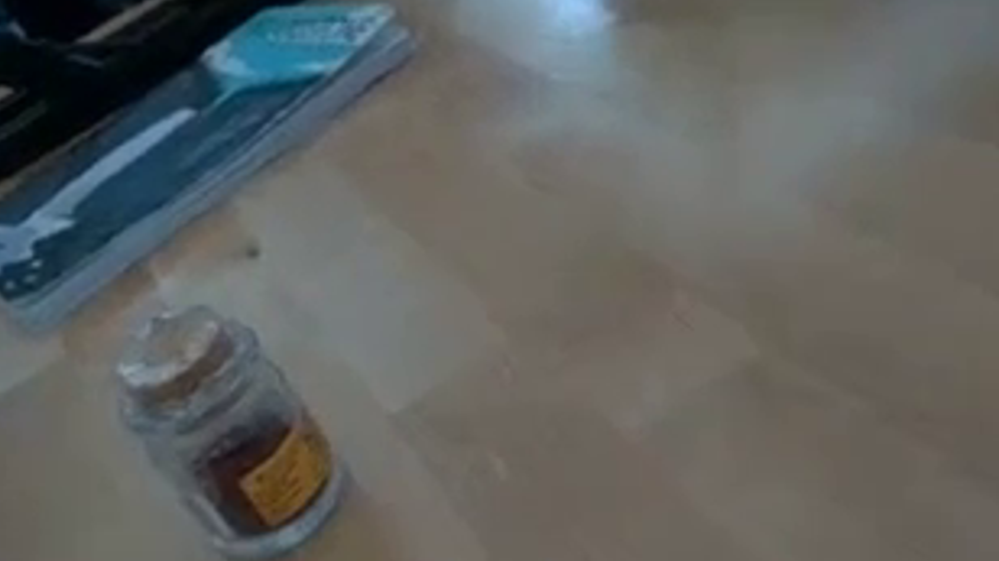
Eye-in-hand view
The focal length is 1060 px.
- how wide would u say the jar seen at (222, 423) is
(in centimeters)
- 3.8 cm.
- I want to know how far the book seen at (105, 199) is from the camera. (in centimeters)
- 47.8 cm.
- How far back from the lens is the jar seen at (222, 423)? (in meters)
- 0.255 m.
